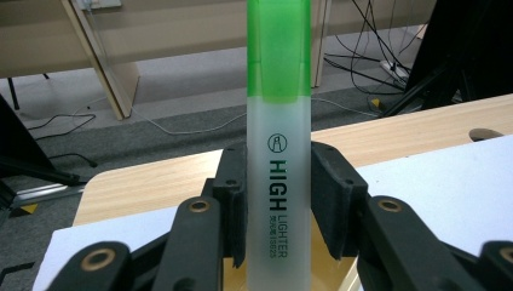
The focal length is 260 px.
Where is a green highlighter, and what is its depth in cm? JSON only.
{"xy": [278, 17], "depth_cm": 8.5}
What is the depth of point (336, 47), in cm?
204.1
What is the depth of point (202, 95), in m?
1.725
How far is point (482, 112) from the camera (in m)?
0.415
